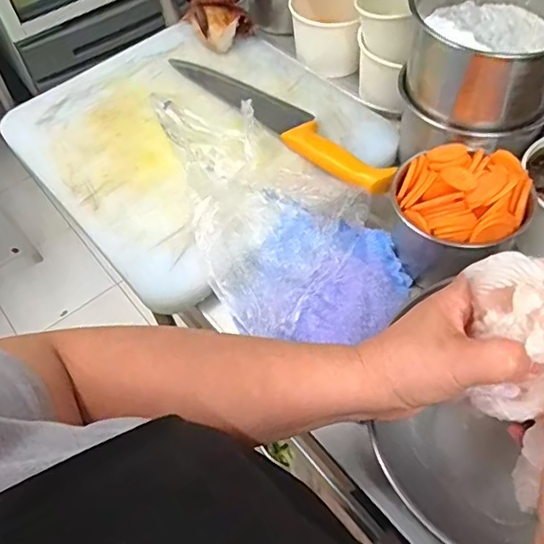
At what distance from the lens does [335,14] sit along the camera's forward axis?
708 mm

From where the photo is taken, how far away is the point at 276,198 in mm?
567

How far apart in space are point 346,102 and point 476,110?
20.2cm

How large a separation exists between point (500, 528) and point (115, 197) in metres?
0.481

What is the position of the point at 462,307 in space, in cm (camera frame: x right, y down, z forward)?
(12.0, 2.3, 35.3)

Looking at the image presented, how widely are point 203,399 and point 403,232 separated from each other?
292mm

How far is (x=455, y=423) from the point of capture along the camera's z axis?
45.4 centimetres

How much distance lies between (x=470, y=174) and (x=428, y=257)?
0.089 meters

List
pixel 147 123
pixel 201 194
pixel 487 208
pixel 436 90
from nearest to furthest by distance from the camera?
pixel 487 208 < pixel 436 90 < pixel 201 194 < pixel 147 123

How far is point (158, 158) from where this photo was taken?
2.093ft

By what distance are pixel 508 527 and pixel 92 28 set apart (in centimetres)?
181.7

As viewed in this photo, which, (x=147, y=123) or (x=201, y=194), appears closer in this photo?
(x=201, y=194)

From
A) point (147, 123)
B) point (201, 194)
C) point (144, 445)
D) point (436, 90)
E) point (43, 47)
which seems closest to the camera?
point (144, 445)

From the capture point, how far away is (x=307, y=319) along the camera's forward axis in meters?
0.491

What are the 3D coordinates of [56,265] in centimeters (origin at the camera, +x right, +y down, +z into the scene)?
(-68.0, -1.9, 176.6)

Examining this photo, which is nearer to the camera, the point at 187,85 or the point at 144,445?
the point at 144,445

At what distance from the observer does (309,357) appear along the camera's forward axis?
0.348 m

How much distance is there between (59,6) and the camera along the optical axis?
1672 millimetres

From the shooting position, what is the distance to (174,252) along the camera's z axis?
1.838 ft

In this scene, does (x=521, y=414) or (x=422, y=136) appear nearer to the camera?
(x=521, y=414)

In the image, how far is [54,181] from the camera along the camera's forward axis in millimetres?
630

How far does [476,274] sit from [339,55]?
1.620 feet

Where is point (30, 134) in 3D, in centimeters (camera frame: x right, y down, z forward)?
(-30.5, -17.4, 70.5)
